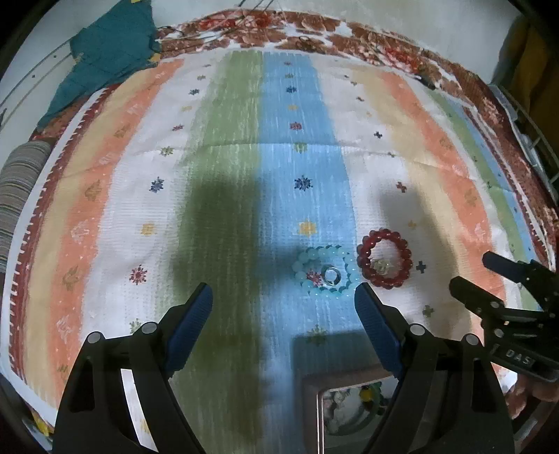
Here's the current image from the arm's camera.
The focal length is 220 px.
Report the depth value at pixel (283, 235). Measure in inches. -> 9.0in or so.
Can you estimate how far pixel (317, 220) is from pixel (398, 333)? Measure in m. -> Looks like 0.179m.
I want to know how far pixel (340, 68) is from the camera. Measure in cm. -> Around 41.9cm.
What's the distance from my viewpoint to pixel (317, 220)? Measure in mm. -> 241mm from the camera.
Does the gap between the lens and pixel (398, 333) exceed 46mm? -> yes
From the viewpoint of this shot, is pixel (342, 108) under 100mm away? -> no
